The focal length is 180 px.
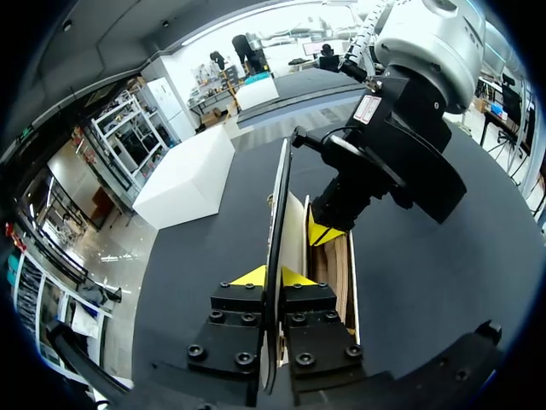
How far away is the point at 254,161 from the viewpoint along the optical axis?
0.667m

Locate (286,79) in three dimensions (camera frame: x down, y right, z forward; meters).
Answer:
(-1.597, 0.173, 1.922)

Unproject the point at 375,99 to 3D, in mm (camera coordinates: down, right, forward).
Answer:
(-79, 78, 104)

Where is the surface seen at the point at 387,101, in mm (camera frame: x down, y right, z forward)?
(-70, 79, 91)

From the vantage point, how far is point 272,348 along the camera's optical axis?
76 mm

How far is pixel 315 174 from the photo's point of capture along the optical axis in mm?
505

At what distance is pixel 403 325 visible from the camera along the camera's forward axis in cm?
18.6

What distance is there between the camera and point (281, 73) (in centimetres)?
401.1

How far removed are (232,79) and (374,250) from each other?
510.9 cm

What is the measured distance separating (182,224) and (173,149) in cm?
39.7

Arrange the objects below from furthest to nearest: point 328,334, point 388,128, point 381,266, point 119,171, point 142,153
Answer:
point 142,153 > point 119,171 > point 381,266 > point 388,128 > point 328,334

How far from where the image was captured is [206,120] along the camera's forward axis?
449.0 centimetres

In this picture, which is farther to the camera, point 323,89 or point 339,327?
point 323,89

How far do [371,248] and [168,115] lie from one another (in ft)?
15.457

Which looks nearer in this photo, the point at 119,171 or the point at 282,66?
the point at 119,171

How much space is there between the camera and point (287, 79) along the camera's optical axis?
6.019 ft

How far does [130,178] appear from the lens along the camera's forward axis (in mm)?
2477

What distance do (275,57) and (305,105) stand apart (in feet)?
13.972

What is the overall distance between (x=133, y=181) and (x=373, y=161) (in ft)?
11.633

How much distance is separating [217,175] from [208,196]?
0.334 ft

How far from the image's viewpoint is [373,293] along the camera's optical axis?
25.2 cm

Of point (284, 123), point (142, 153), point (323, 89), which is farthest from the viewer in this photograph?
point (142, 153)
